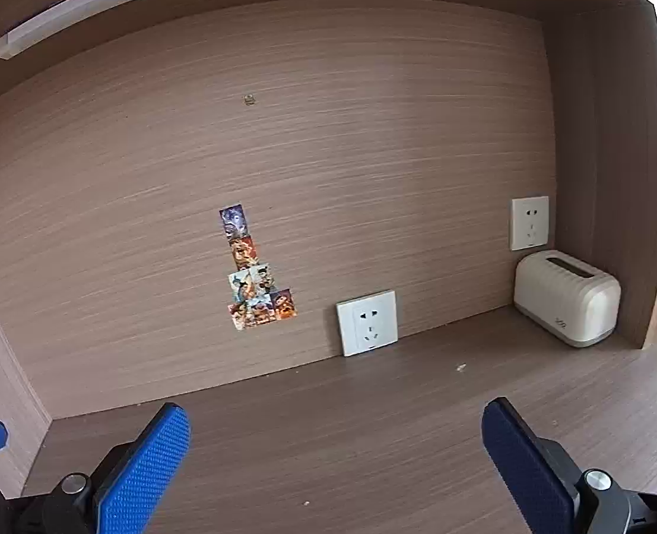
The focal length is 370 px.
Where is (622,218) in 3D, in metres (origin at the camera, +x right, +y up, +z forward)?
(0.419, 0.083, 0.395)

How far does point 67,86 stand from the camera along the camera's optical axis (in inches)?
12.52

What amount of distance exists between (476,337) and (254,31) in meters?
0.510

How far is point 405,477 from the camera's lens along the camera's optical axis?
0.990ft

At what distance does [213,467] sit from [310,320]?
0.232m

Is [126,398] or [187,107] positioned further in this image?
[126,398]

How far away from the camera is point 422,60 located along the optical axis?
41.2 cm

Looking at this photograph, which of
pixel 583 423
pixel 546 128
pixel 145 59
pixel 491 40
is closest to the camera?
pixel 583 423

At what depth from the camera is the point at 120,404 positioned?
461 mm

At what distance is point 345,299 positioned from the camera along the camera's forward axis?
0.493m

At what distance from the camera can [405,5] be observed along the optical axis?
0.382 metres

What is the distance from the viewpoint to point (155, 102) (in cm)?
35.8

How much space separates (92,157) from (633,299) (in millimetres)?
748

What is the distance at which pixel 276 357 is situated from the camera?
498 mm

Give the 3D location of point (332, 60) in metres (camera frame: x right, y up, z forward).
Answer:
(0.004, 0.251, 0.390)

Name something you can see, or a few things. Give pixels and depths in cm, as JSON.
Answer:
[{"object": "wall socket", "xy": [368, 322], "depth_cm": 50.2}, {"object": "cream tissue box", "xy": [567, 297], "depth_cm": 42.3}]

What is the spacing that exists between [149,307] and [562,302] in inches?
22.06
